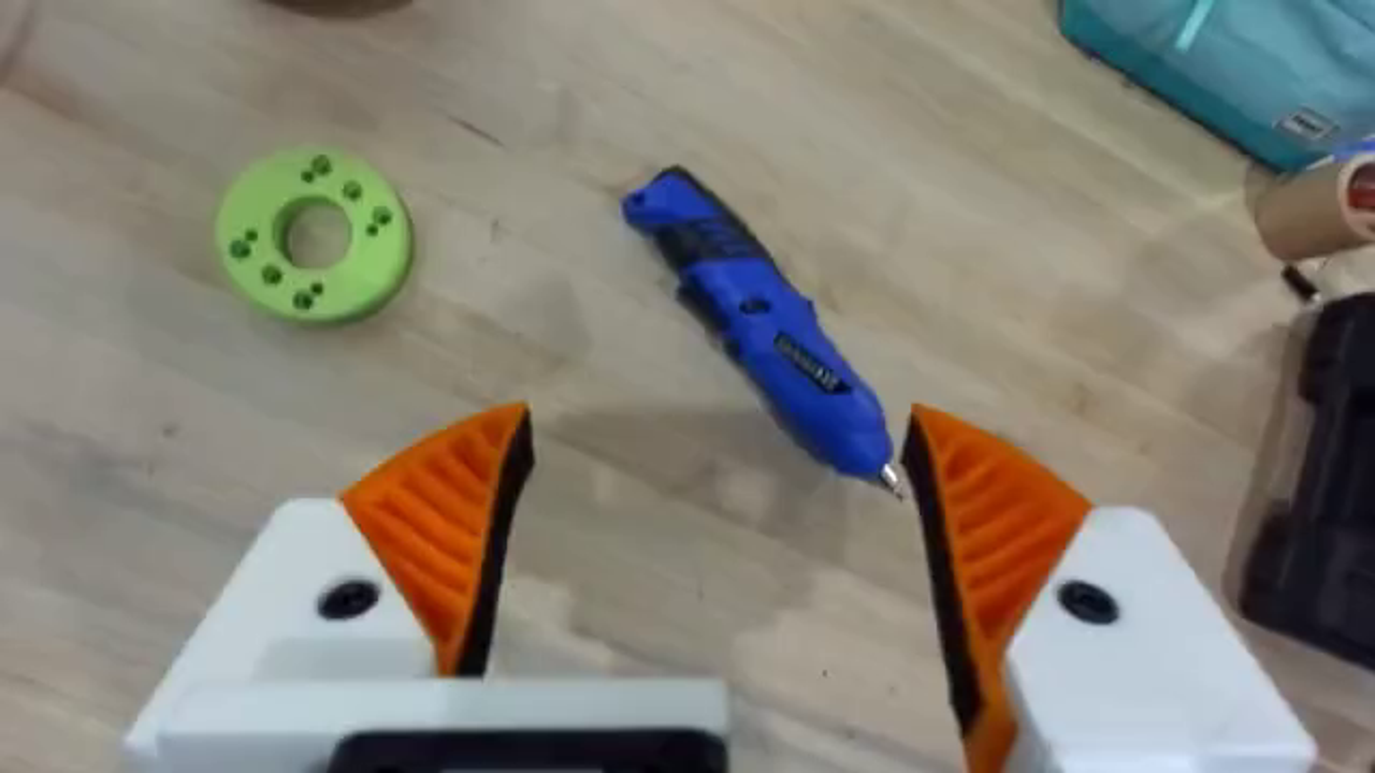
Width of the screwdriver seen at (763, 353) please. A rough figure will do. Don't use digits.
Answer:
Five centimetres.
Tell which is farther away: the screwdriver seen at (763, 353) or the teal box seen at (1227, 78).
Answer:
The teal box.
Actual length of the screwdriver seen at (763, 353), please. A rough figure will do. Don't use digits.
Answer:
Twenty-three centimetres.
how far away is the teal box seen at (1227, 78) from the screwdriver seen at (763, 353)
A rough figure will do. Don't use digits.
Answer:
Thirty-five centimetres.
